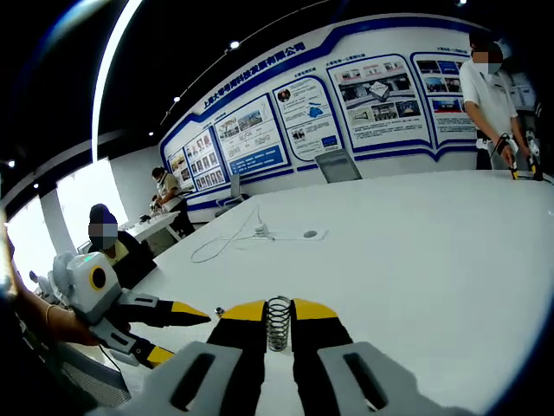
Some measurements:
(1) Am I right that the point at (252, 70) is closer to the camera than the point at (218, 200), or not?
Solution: Yes
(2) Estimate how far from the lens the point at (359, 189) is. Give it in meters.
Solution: 0.79
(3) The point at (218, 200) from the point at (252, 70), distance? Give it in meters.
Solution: 2.41
